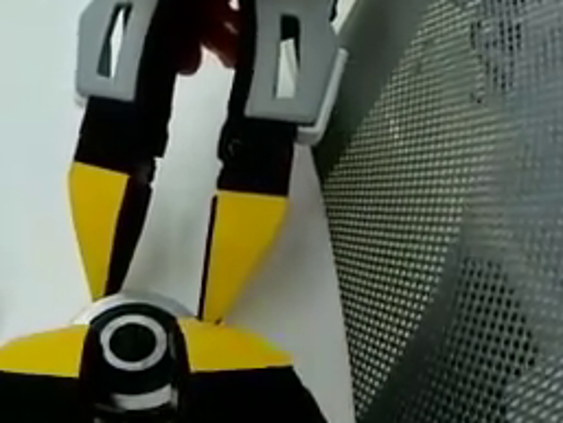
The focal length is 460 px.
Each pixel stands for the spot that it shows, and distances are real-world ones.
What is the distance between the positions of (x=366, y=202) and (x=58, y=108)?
177 millimetres

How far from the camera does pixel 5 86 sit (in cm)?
24.8

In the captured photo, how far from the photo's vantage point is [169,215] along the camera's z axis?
19.2 centimetres

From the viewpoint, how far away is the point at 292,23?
13.7cm

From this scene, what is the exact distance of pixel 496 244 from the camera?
14.7 cm

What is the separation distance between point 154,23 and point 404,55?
129mm

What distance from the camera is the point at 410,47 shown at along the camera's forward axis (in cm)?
21.1

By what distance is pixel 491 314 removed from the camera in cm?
14.0

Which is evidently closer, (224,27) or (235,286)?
(235,286)

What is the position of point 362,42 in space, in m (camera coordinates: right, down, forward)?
(0.049, -0.091, 0.247)

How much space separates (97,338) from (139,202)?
49 millimetres

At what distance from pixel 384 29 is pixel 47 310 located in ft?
0.680

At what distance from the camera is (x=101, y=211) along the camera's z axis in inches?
5.42

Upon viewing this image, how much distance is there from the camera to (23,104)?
23.6 cm

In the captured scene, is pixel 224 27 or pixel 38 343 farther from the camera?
pixel 224 27

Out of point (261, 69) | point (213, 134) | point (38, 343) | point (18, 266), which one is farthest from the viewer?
point (213, 134)

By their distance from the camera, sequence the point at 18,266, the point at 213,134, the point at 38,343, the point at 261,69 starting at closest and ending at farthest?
the point at 38,343, the point at 261,69, the point at 18,266, the point at 213,134

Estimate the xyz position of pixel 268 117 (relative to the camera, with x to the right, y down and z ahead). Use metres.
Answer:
(-0.004, -0.028, 0.136)

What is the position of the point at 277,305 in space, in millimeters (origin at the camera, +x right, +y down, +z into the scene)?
(0, 34, 167)

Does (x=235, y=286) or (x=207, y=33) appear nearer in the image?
(x=235, y=286)

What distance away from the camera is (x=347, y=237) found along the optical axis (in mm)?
213

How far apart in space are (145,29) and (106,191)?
0.177 ft

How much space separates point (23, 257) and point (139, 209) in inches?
2.21
